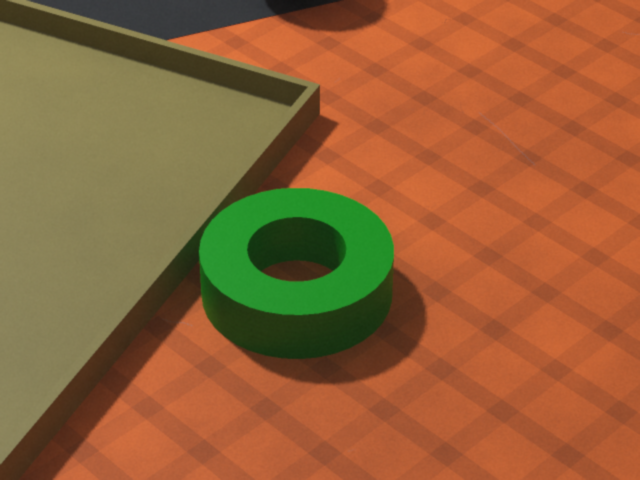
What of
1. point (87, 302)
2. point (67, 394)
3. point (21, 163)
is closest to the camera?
point (67, 394)

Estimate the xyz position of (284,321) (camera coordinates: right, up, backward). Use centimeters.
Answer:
(-1.1, -2.5, -54.6)

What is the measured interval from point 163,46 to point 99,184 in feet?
0.244

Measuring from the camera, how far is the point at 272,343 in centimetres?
55.3

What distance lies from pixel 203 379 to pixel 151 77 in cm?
16.0

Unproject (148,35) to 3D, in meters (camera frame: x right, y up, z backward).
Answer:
(-0.065, 0.078, -0.671)

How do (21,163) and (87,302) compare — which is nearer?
(87,302)

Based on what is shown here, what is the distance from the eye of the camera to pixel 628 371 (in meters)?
0.553

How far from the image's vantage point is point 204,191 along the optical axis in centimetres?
61.5

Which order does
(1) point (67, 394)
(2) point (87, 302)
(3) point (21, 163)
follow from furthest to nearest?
(3) point (21, 163), (2) point (87, 302), (1) point (67, 394)

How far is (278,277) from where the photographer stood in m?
0.586

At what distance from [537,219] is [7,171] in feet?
0.613

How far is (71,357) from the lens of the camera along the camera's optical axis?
552 millimetres

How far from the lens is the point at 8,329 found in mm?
562

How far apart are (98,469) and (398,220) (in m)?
0.148

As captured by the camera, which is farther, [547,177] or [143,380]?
[547,177]

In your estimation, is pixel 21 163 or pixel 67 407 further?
pixel 21 163

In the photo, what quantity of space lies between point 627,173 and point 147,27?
201mm

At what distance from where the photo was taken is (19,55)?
0.679 metres

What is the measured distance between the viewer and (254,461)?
52.3 centimetres

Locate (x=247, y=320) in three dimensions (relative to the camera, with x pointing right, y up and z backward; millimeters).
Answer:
(-23, -25, -551)

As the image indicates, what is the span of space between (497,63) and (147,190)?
0.153 metres

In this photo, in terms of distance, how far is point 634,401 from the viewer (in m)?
0.543
